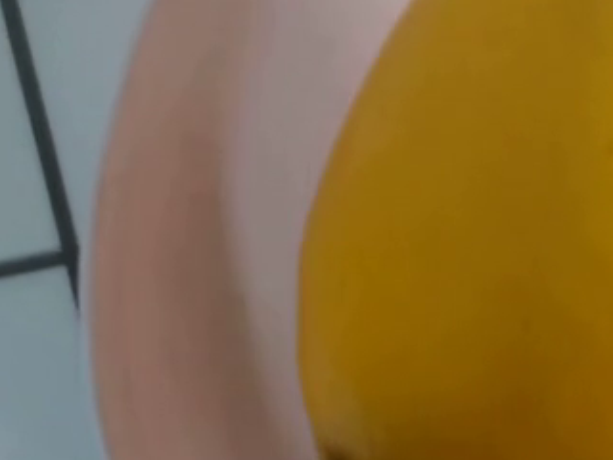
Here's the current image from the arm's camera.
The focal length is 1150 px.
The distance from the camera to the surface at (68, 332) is 174 millimetres.
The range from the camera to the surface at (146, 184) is 157 millimetres.
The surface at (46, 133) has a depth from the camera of 170 millimetres.
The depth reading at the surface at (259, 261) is 170 millimetres.
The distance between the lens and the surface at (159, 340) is 164 millimetres.
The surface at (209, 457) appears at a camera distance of 171 millimetres.
